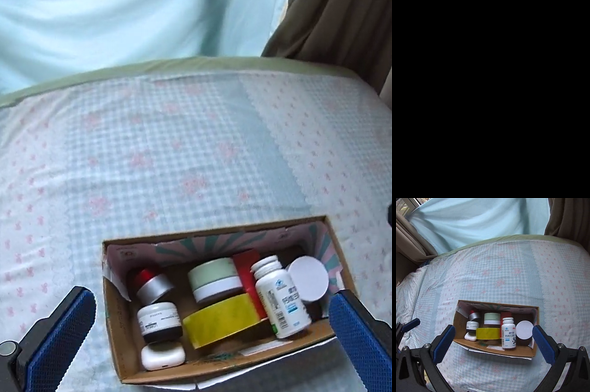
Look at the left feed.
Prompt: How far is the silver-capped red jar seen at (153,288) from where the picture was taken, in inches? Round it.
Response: About 14 inches.

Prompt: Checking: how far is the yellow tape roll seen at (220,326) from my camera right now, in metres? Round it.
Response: About 0.30 metres.

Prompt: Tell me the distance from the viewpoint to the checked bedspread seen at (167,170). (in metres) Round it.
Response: About 0.50 metres.

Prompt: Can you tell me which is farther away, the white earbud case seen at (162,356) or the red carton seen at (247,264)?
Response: The red carton.

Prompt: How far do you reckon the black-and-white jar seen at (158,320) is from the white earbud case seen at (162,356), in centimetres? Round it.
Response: About 5 centimetres.

